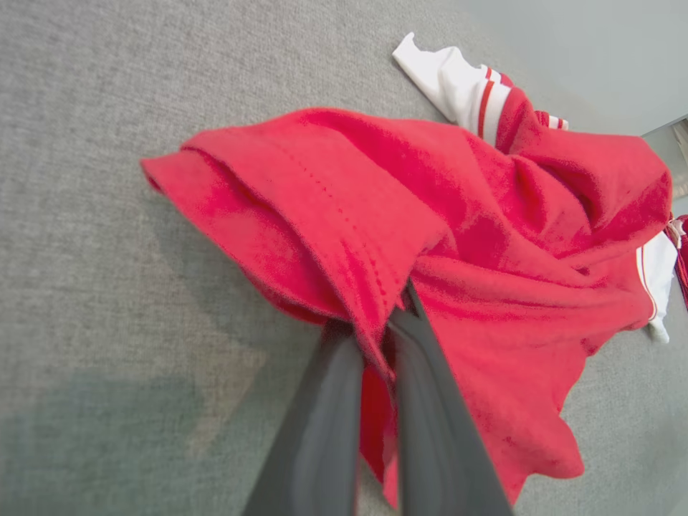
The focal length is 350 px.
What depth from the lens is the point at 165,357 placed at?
0.339ft

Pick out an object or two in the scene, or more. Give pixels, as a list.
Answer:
- garment (425, 237)

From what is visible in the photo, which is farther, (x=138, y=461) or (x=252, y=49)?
(x=252, y=49)

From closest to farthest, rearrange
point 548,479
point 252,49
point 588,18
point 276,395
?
point 276,395
point 252,49
point 548,479
point 588,18

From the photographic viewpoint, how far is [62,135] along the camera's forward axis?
10.3cm

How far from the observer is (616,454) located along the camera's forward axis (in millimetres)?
226

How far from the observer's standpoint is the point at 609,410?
0.228 m

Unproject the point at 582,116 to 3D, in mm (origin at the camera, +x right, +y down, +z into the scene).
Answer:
(287, -171, 393)

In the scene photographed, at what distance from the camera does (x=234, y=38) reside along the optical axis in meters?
0.143

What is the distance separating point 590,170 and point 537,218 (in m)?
0.045

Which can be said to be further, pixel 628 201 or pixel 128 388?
pixel 628 201

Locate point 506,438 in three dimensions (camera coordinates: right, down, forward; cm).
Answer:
(6.4, 7.2, 13.5)

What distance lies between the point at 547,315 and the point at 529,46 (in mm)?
724

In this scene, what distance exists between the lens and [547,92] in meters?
0.347

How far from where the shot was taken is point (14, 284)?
0.090 metres

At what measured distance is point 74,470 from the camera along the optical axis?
0.089 m

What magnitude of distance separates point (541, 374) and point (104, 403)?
0.172 m

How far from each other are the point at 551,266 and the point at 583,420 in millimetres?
119
